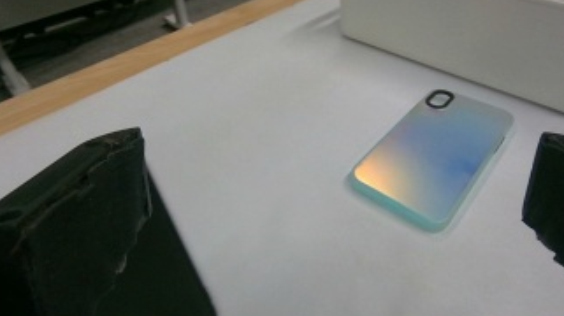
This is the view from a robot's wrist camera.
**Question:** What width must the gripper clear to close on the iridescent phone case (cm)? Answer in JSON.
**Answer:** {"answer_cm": 7.6}

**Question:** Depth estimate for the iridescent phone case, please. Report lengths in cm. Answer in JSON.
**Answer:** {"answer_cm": 28.8}

